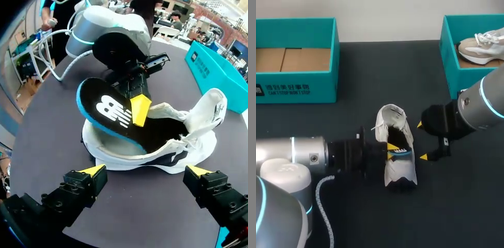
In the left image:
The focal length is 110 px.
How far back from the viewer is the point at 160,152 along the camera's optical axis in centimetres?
12.7

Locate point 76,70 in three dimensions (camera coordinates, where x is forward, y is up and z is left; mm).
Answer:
(361, 206, 194)

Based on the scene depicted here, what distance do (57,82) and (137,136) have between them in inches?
14.69

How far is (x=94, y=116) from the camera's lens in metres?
0.094

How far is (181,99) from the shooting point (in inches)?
12.22

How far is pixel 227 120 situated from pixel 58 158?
579 mm

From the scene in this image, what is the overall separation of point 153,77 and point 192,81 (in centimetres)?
19.1

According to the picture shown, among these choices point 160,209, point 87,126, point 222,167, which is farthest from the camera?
point 222,167

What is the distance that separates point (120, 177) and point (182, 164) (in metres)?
0.125

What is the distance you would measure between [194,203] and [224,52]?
5.225 metres

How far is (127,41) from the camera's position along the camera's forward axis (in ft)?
0.422

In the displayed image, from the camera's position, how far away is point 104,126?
0.098 meters

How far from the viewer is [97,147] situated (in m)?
0.140

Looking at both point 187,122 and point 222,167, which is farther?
point 222,167

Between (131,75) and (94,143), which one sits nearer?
(94,143)

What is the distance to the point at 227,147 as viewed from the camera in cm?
23.2

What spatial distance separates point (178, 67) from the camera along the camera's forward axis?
419 mm

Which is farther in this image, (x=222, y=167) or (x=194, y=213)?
(x=222, y=167)

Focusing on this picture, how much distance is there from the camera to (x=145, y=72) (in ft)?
0.526

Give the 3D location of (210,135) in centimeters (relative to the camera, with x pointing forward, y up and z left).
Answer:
(18.5, -2.4, -18.8)

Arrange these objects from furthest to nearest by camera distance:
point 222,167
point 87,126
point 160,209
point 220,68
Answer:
point 220,68
point 222,167
point 160,209
point 87,126

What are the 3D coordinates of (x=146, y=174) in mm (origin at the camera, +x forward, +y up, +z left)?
(203, -105, -43)

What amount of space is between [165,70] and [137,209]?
0.475 metres
